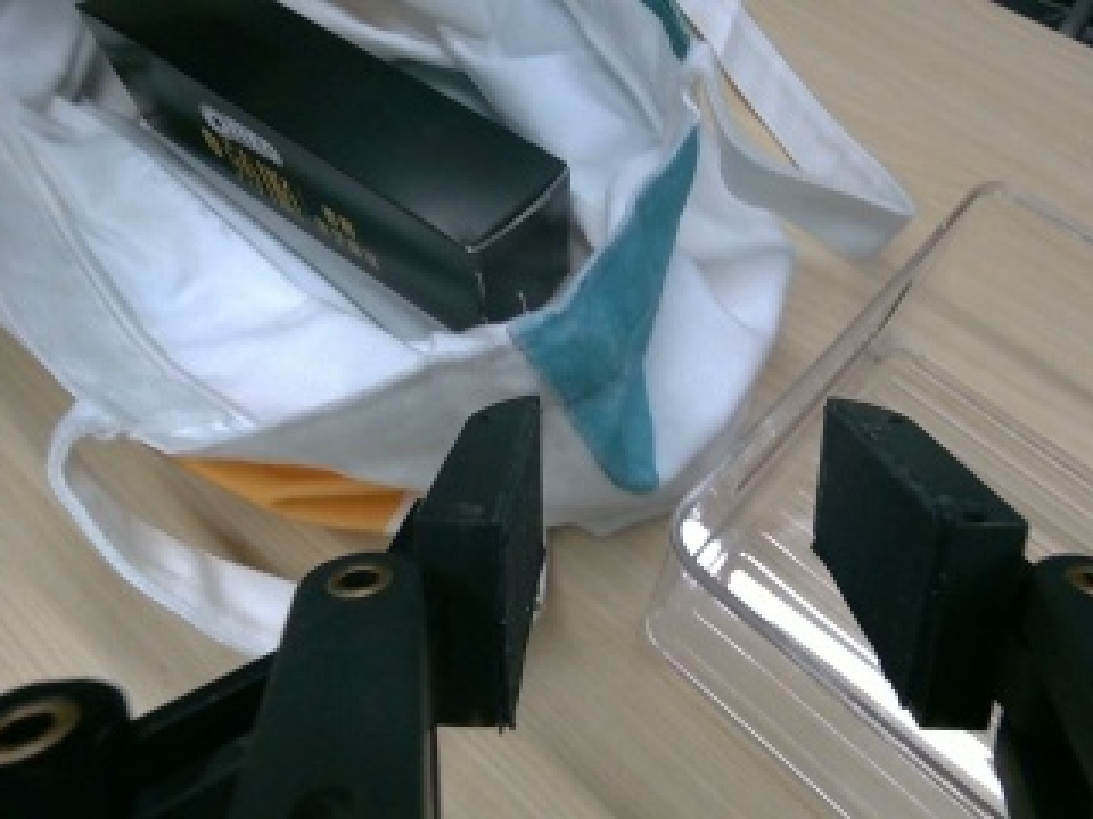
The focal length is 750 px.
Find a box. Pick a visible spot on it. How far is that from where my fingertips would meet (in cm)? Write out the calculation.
Where the fingertips would meet: pixel (676, 452), depth ≈ 11.2 cm
Box: pixel (425, 192), depth ≈ 22.6 cm
Ahead = object depth - fingertip depth = 22.6 - 11.2 = 11.4 cm
Right of the fingertips ≈ -6.7 cm
Down from the fingertips ≈ -7.2 cm
Distance = √(ahead² + right² + down²) = √(11.4² + (-6.7)² + (-7.2)²) = 15.1 cm
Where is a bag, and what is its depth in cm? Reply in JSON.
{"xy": [216, 360], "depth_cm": 22.7}
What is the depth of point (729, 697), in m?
0.210
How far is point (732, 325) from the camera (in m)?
0.202
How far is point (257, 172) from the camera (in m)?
0.263
